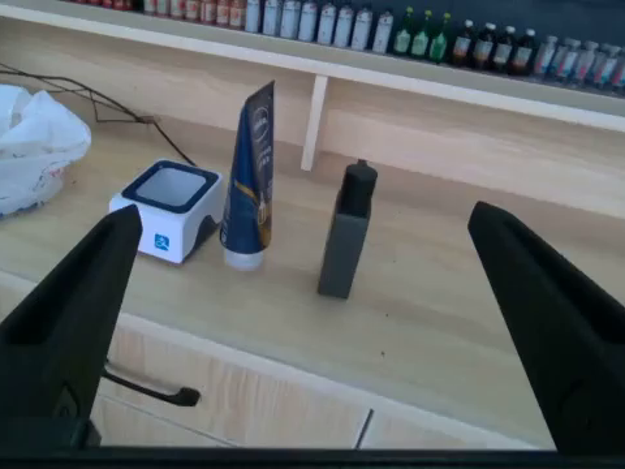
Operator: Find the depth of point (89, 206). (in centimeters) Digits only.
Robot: 52
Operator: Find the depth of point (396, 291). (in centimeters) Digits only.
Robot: 48
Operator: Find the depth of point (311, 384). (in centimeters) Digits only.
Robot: 36
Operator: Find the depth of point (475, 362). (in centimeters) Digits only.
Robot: 41
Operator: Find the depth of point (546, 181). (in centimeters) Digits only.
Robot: 70
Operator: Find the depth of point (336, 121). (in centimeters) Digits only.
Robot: 74
